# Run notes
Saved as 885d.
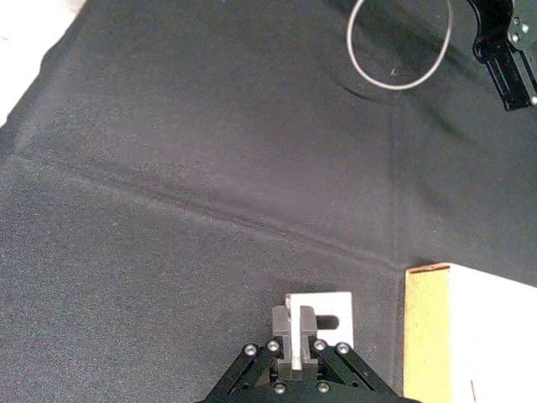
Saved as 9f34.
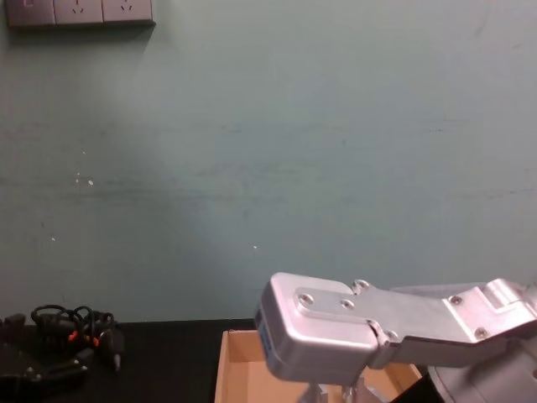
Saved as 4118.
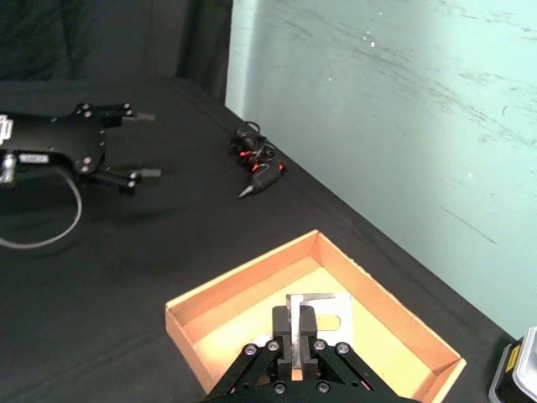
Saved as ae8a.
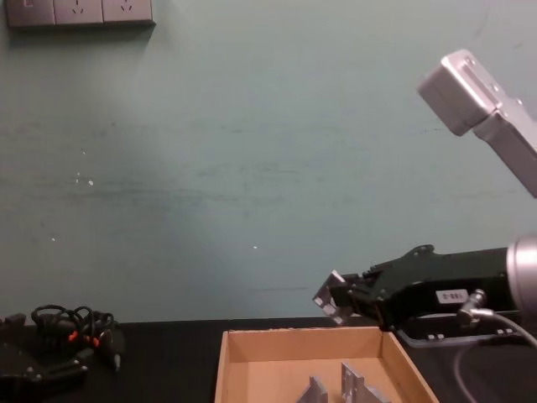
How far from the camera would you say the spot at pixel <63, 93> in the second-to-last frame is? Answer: The spot at pixel <63, 93> in the second-to-last frame lies at roughly 24.7 in from the camera.
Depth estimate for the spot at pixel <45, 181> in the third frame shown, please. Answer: Measured from the camera, the spot at pixel <45, 181> in the third frame shown is 16.9 in away.
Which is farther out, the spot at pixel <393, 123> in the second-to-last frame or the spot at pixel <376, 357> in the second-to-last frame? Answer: Between the spot at pixel <393, 123> in the second-to-last frame and the spot at pixel <376, 357> in the second-to-last frame, the more distant from the lens is the spot at pixel <393, 123> in the second-to-last frame.
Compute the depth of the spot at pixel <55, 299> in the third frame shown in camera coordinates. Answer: The depth of the spot at pixel <55, 299> in the third frame shown is 12.2 in.
